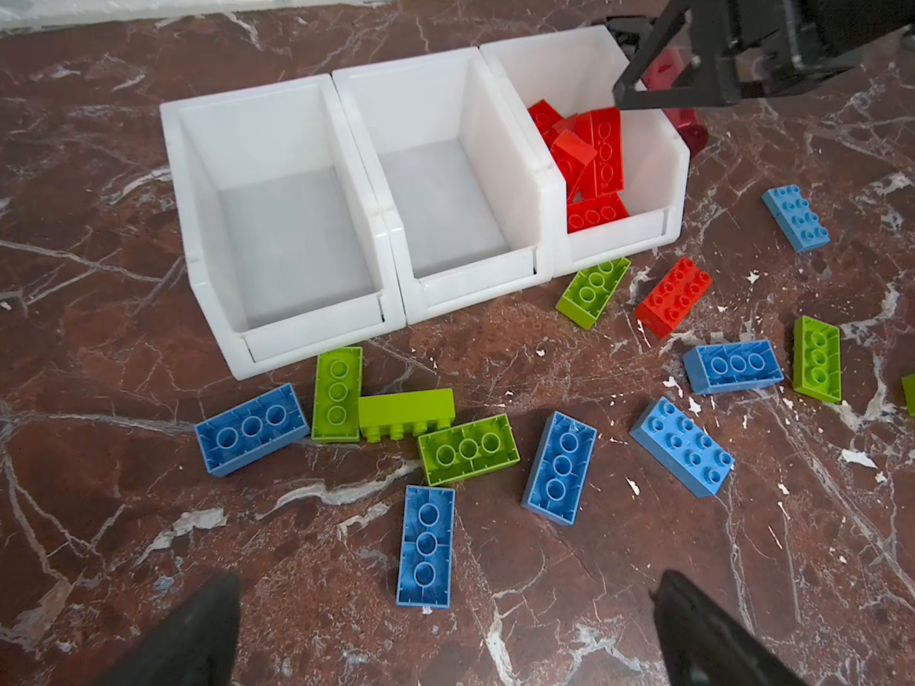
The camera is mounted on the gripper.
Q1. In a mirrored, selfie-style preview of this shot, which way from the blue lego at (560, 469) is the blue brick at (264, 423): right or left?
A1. right

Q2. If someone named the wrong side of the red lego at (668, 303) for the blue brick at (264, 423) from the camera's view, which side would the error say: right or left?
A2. right

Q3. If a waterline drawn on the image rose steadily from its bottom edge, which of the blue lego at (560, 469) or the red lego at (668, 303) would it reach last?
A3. the red lego

